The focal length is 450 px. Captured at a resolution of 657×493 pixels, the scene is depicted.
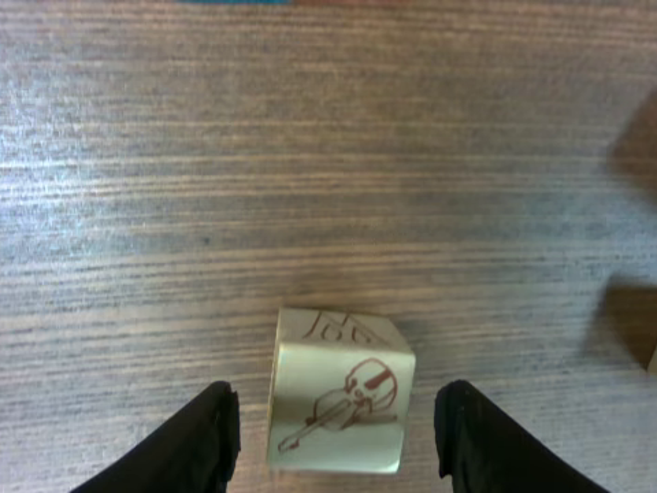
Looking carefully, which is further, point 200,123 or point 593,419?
point 593,419

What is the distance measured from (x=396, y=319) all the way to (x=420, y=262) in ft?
0.058

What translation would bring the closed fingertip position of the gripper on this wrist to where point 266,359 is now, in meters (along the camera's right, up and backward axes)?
(-0.020, 0.003, -0.028)

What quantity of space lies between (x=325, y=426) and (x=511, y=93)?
9.8 cm

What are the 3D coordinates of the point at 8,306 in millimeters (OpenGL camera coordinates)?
(-80, -15, -114)

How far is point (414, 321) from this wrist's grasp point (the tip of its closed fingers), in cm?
4.0

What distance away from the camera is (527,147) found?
12.2cm

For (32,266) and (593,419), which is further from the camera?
(593,419)

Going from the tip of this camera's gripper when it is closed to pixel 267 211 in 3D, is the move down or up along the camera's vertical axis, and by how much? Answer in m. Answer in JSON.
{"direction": "up", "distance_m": 0.043}

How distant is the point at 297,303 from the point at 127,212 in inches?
1.93

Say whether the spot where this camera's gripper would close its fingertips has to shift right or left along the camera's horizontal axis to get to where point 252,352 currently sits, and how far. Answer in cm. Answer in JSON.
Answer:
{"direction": "left", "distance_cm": 2.3}

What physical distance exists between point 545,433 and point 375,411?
0.075 m

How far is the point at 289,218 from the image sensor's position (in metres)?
0.118

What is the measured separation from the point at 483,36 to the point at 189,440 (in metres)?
0.117

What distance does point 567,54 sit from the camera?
4.73 inches

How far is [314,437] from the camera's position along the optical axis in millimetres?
92

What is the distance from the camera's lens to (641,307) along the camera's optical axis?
0.436 feet

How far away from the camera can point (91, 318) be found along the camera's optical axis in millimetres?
116

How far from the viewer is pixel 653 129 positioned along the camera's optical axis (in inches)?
4.95

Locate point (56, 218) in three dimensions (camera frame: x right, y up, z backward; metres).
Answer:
(-0.067, 0.007, -0.112)

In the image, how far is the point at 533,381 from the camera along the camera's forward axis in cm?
13.2

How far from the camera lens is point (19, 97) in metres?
0.107

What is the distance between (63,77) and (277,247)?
0.214 feet

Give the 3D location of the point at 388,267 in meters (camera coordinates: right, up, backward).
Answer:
(0.017, -0.006, -0.123)
